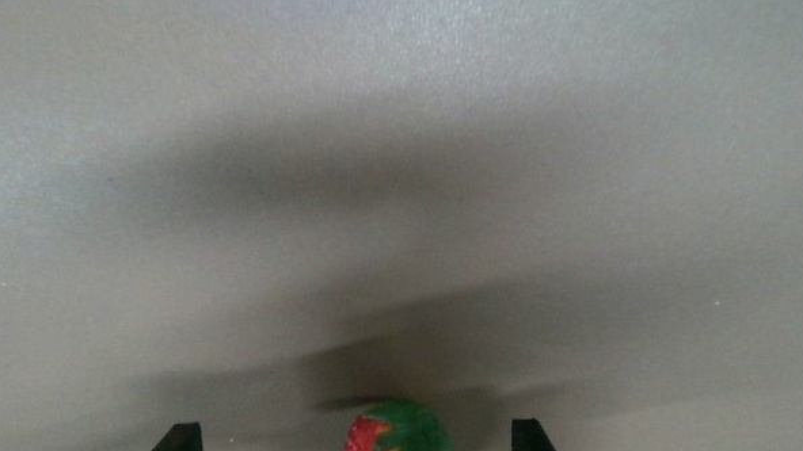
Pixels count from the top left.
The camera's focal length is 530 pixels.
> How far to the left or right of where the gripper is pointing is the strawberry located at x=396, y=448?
Right: 1.2 centimetres
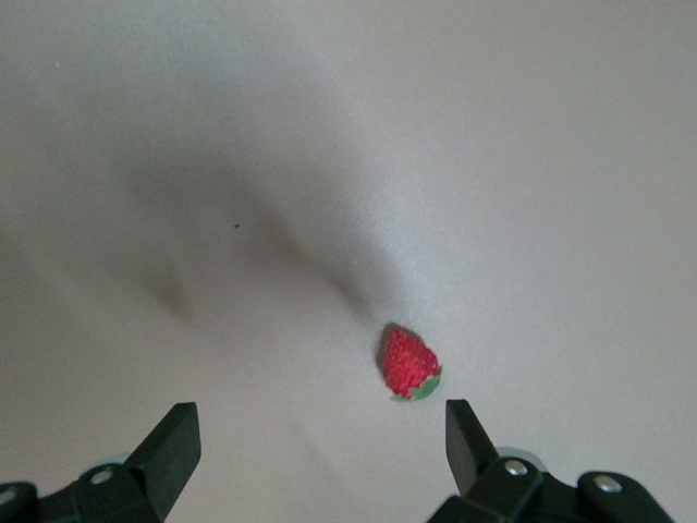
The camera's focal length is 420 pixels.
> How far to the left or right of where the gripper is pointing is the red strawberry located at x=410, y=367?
Right: 4.1 centimetres
